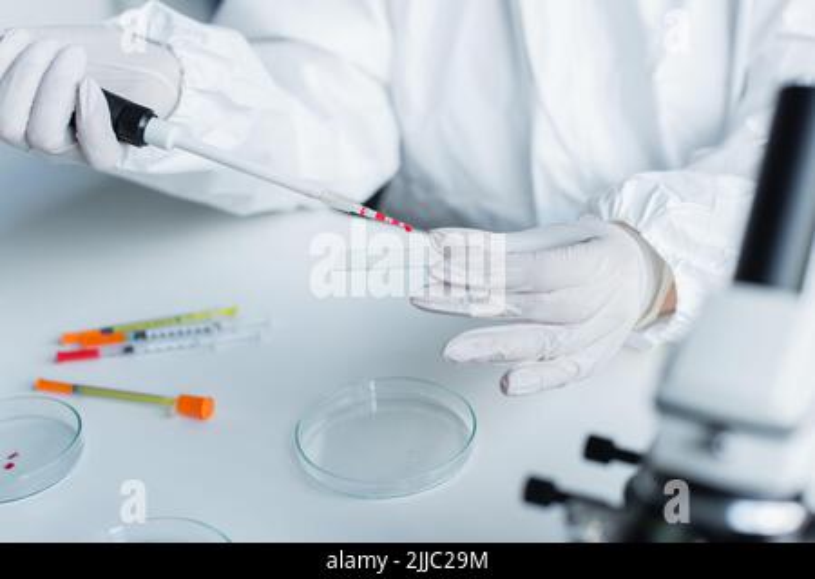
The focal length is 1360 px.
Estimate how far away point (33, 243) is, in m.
0.90
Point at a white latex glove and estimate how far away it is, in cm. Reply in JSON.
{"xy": [549, 301], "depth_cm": 71.1}
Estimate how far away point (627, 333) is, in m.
0.74
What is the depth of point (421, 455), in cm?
69.4
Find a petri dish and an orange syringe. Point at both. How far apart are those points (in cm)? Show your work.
Petri dish: at (386, 438), depth ~ 71.1 cm
Orange syringe: at (171, 402), depth ~ 72.6 cm
Gap in the image plane ~ 11.7 cm
Depth gap = 72.6 - 71.1 = 1.5 cm
Straight-line distance = sqrt(gap in the image plane**2 + depth gap**2) = sqrt(11.7**2 + 1.5**2) = 11.8 cm
